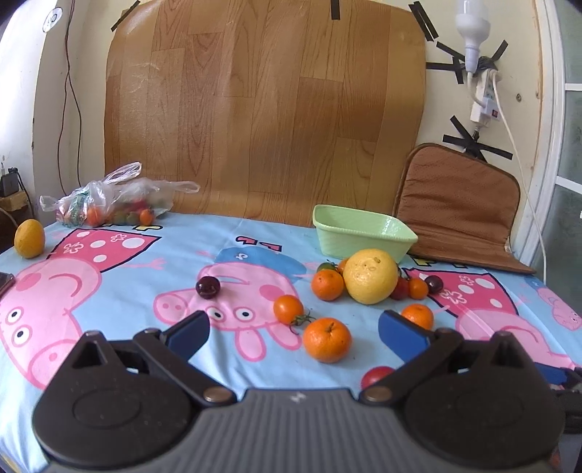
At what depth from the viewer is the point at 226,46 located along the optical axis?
0.45 m

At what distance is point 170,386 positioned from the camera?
0.192 feet

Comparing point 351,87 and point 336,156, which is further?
point 336,156

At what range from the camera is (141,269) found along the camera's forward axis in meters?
0.32

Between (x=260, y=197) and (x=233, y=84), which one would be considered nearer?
(x=233, y=84)

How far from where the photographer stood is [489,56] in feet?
1.39

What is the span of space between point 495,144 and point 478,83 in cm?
16.6

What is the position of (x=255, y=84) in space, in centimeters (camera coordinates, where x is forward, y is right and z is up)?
(48.9, -8.9, 34.9)

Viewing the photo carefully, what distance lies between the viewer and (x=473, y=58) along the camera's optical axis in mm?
353

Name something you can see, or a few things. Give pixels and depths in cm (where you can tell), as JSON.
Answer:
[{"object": "wood-pattern sheet", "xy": [262, 108], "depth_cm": 51.0}, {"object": "pale green basin", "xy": [363, 238], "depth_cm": 39.7}, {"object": "lone yellow fruit", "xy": [30, 238]}, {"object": "big yellow citrus", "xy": [370, 276], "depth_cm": 29.2}, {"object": "brown cushion", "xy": [460, 211], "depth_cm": 57.5}]

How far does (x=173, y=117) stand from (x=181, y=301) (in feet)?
1.53

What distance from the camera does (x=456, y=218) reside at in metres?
0.58

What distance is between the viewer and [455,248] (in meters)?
0.53

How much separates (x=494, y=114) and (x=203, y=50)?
66.7cm

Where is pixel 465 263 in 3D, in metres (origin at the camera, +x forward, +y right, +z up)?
(0.461, 0.332, -0.026)

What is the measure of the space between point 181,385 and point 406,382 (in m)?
0.06

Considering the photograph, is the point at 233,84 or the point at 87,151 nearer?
the point at 233,84

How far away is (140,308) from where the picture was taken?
0.824ft
